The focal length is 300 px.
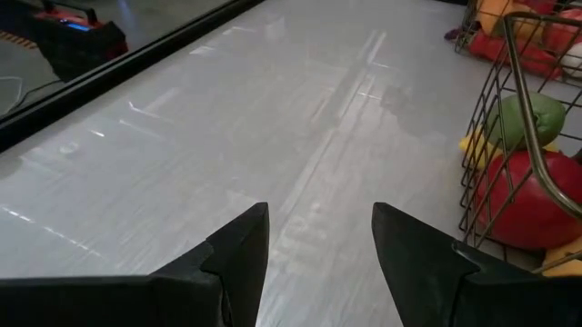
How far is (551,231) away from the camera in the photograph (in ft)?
0.633

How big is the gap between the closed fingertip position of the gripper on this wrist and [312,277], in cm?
11.5

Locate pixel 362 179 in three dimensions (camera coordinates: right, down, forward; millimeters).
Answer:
(63, 12, 272)

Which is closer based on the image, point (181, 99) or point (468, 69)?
point (181, 99)

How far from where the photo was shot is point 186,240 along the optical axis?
22.3 cm

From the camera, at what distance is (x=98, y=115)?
0.317 metres

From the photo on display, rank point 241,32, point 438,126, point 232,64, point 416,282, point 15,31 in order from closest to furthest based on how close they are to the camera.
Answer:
point 416,282
point 438,126
point 232,64
point 241,32
point 15,31

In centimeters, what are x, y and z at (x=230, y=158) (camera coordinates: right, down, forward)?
(-6.0, -0.8, 28.2)

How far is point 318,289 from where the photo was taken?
20.3 centimetres

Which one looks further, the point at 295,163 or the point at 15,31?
the point at 15,31

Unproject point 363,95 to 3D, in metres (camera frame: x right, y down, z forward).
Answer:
(0.086, -0.087, 0.363)

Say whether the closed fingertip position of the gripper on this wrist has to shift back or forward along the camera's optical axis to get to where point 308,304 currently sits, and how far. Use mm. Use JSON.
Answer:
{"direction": "forward", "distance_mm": 86}

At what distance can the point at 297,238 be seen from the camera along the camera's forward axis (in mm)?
228

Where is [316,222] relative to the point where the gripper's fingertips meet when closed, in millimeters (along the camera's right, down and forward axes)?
(9, 27, 129)

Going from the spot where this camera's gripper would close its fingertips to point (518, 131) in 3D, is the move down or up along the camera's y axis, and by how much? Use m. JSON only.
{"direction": "up", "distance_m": 0.045}

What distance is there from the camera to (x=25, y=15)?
152.0 cm

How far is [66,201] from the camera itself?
24.1 cm

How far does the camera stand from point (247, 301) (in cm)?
7.8

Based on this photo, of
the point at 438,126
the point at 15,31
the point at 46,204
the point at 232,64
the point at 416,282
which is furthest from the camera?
the point at 15,31

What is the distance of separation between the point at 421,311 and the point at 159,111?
1.069ft

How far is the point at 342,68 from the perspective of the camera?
0.407 metres

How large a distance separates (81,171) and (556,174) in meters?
0.373

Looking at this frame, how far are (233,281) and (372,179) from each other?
0.737 feet

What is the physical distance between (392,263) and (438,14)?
0.624 m

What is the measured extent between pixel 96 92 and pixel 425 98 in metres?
0.392

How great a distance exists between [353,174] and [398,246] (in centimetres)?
19.4
